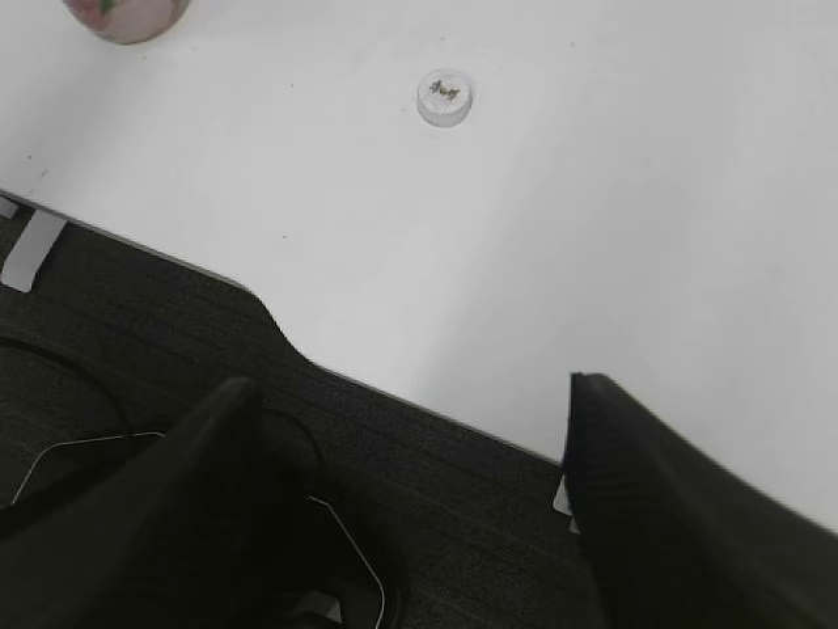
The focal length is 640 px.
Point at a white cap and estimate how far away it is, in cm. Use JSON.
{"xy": [447, 95], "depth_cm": 36.3}
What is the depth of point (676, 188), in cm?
34.6
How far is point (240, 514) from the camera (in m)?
0.107
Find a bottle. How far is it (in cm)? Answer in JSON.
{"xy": [118, 20], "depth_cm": 37.9}
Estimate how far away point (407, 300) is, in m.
0.337
